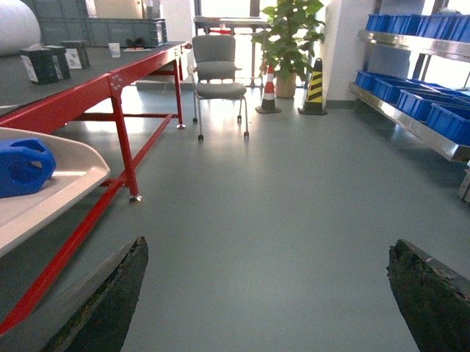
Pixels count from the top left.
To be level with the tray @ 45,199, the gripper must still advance 6.0 inches.
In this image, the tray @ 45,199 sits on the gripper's left.
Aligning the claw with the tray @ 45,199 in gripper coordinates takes 7.7 inches to the left and 3.3 inches down.
